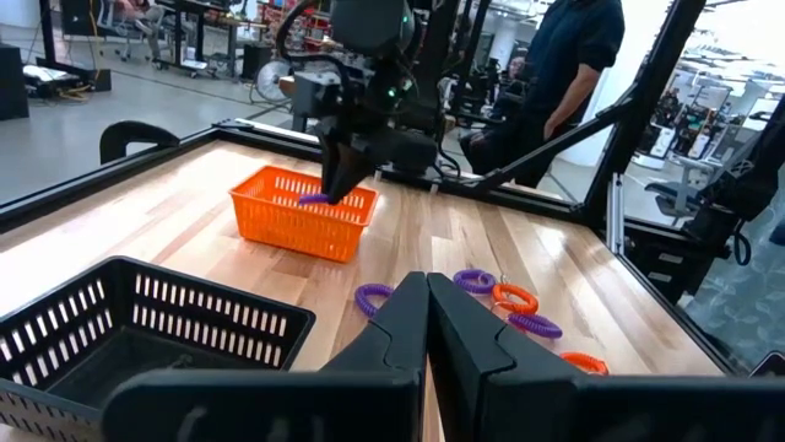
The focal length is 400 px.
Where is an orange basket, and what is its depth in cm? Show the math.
Location: (317, 228)
Edges: (232, 196), (363, 227)
Size in pixels = √((363 - 232)² + (227 - 196)²) = 135 px
Actual size ≈ 14.2 cm
Depth = focal length · actual size / size in pixels = 400 · 14.2 / 135 = 42.1 cm
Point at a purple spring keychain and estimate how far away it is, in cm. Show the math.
Location: (472, 280)
Edges: (458, 273), (491, 289)
Size in pixels = √((491 - 458)² + (289 - 273)²) = 37 px
Actual size ≈ 4.3 cm
Depth = focal length · actual size / size in pixels = 400 · 4.3 / 37 = 46.5 cm
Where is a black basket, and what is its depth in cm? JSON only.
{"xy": [137, 318], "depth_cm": 29.3}
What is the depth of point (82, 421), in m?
0.18
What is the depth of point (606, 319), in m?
0.47
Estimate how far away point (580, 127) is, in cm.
72.5
